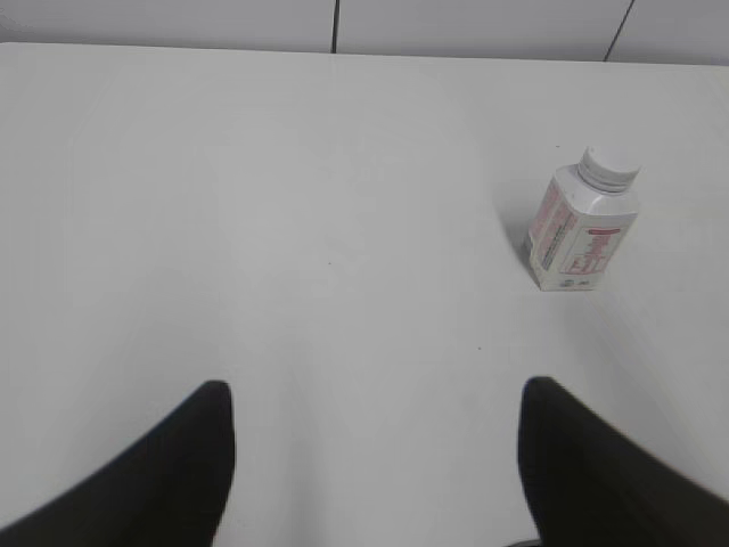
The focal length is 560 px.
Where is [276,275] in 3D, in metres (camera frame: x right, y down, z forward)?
(-0.063, 0.012, 0.383)

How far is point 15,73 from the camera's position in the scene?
0.526m

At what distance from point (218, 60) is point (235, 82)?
4.5cm

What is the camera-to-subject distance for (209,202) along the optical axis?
42.8 centimetres

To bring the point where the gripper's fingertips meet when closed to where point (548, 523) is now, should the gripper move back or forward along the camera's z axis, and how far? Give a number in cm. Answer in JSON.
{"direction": "back", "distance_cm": 3.2}

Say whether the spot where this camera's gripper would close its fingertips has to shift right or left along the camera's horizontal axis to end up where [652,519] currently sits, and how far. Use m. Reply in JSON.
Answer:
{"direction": "right", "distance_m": 0.033}

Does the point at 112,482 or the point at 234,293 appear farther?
the point at 234,293

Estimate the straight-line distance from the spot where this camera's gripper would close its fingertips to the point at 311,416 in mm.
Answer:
204

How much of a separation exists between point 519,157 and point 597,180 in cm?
17.6

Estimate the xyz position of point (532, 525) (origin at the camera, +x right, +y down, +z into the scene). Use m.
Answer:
(0.028, 0.045, 0.095)

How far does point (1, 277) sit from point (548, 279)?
14.09 inches

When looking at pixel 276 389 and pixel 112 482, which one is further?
pixel 276 389

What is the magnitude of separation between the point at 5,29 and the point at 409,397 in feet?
1.861

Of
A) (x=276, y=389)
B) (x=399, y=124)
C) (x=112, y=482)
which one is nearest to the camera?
(x=112, y=482)

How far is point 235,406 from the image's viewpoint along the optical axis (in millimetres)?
103

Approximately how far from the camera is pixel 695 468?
310 mm

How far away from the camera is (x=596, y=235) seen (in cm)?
34.7

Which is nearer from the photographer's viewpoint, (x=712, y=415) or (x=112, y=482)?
(x=112, y=482)

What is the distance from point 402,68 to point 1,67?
388 millimetres

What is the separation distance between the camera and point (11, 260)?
37.3 cm

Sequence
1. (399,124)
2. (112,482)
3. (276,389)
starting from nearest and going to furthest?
(112,482)
(276,389)
(399,124)

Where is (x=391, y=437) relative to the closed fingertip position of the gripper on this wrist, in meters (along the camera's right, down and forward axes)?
(0.011, 0.066, 0.189)

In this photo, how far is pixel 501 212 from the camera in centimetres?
44.8

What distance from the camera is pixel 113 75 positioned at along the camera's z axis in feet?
1.766

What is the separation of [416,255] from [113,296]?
0.205 metres

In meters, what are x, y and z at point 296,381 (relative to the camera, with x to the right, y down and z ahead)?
(-0.042, 0.072, 0.328)

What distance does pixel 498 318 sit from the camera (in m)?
0.372
